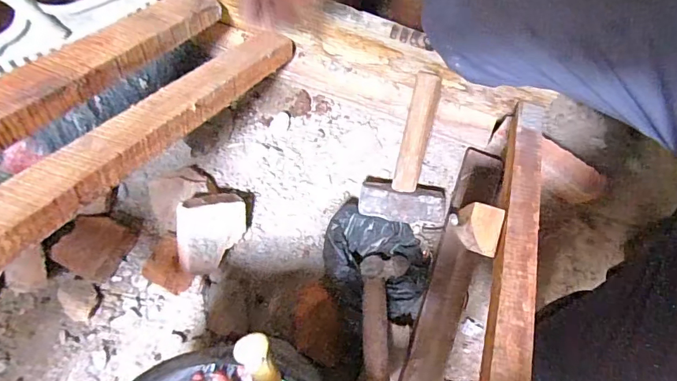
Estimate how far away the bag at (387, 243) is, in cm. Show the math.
Edges: (324, 238), (425, 289)
Actual size parallel to the image plane: about 17.1 cm
Size in pixels = sqrt((425 - 324)^2 + (289 - 238)^2) = 113 px
Focal length: about 430 px
Distance = focal length * actual size / size in pixels = 430 * 17.1 / 113 = 65.1 cm
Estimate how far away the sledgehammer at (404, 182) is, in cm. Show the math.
Edges: (431, 72), (399, 221)
Actual size parallel to the image plane: about 22.5 cm
Size in pixels = sqrt((431 - 399)^2 + (221 - 72)^2) = 152 px
Distance = focal length * actual size / size in pixels = 430 * 22.5 / 152 = 63.7 cm
